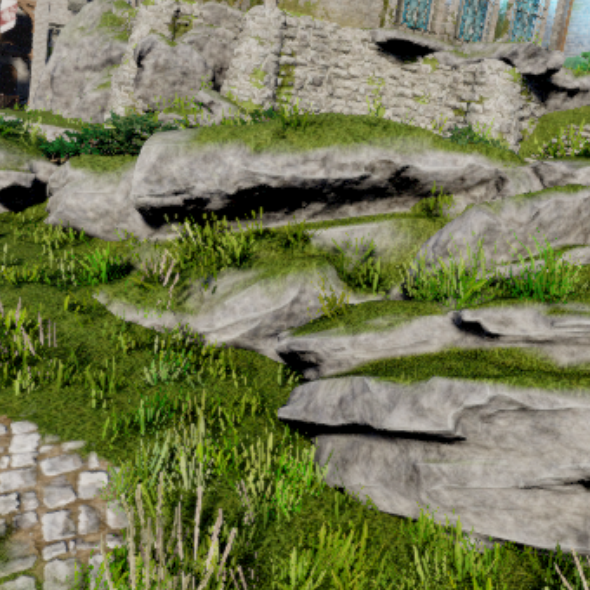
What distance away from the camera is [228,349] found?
365 inches

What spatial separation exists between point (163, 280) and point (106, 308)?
1.00 meters

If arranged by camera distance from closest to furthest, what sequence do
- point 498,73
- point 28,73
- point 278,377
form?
point 278,377
point 498,73
point 28,73

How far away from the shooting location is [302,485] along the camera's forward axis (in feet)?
20.5

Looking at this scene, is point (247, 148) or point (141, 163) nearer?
point (247, 148)

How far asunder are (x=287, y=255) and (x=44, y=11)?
4417 cm

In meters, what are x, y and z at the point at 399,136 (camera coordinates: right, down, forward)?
(1.92, -2.91, 9.69)

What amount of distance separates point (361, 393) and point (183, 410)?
242cm

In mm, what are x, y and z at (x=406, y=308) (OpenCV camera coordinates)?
(1372, 119, 6804)

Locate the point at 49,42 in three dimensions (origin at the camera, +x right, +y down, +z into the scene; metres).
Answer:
(-20.06, -20.73, 43.88)

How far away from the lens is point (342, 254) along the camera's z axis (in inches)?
346

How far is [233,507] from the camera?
6.18m

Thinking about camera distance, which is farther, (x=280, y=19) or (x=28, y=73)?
(x=28, y=73)

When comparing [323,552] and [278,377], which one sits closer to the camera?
[323,552]

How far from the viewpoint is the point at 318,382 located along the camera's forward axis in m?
6.55

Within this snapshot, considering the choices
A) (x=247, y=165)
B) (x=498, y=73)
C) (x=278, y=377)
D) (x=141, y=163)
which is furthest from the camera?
(x=498, y=73)

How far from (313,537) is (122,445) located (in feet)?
7.96

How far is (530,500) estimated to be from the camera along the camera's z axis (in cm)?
528

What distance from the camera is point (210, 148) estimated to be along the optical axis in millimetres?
10139

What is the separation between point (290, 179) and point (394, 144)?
198 centimetres

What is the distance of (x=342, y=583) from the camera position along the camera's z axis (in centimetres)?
535

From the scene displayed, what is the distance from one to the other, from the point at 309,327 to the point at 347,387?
1561 mm

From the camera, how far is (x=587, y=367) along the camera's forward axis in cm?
549
